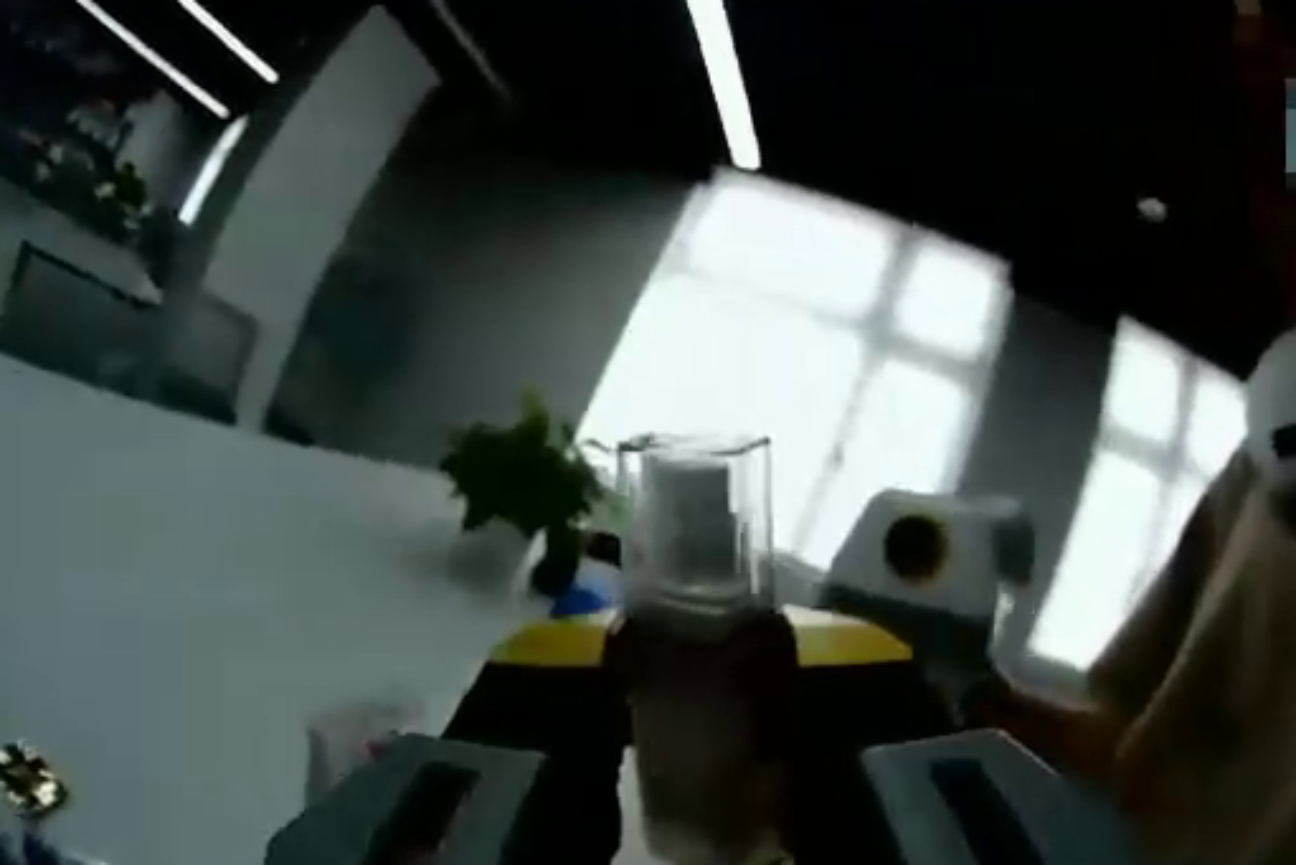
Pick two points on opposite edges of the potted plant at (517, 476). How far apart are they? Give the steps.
Real size ≈ 33.3 cm
Edges: (462, 429), (581, 532)
Size in the image = √((581 − 462)² + (532 − 429)²) = 157 px
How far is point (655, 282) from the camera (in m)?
2.67
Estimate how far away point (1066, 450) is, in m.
2.05
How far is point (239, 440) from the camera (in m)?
0.87
